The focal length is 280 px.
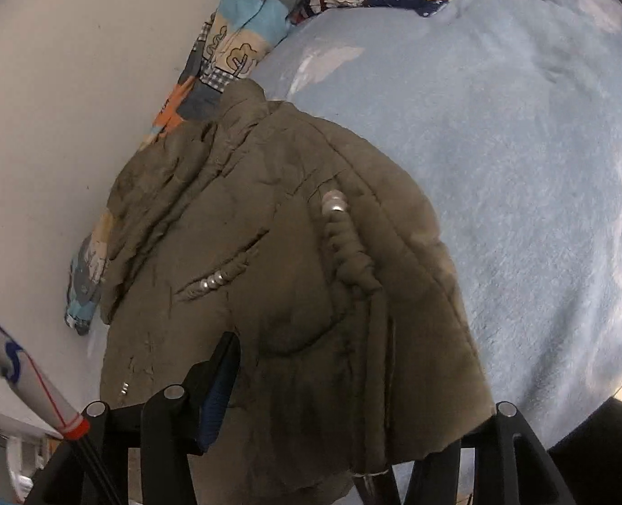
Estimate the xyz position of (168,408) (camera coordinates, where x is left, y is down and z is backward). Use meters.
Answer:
(0.040, 0.044, -0.062)

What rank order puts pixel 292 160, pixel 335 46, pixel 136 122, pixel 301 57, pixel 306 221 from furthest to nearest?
pixel 136 122 > pixel 301 57 > pixel 335 46 > pixel 292 160 > pixel 306 221

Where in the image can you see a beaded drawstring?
[335,203]

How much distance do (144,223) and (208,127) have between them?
17.1 centimetres

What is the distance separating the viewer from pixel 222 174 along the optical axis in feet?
1.012

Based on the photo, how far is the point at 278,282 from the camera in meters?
0.154

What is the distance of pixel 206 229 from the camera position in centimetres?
24.7

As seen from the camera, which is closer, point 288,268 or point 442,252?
point 442,252

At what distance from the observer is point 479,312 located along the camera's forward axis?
0.112m

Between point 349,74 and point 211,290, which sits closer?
point 211,290

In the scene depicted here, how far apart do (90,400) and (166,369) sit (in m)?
0.728

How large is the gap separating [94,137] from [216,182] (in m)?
1.191

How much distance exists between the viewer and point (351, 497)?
0.350ft

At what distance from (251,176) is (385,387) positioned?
7.66 inches

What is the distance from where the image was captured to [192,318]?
20.7 cm

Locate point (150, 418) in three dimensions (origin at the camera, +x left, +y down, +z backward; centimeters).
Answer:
(4.4, 4.5, -5.7)

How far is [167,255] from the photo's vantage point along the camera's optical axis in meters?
0.312

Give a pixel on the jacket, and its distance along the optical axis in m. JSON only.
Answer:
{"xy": [280, 271], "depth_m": 0.157}

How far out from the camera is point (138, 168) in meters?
0.417
